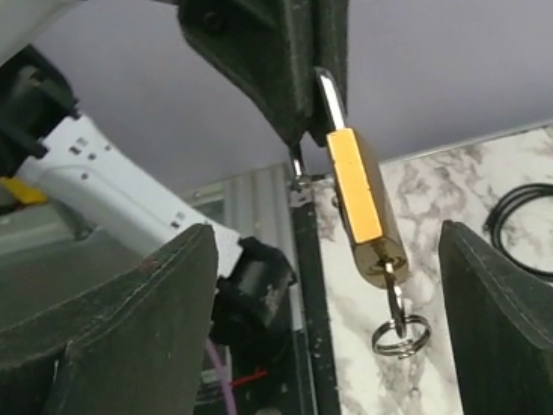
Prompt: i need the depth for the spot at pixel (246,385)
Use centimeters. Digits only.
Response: 64.0

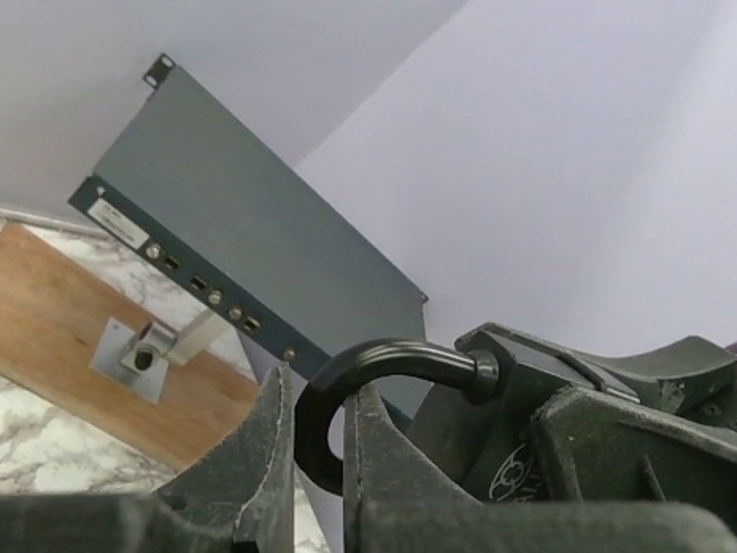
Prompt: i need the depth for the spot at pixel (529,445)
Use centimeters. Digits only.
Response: 14.0

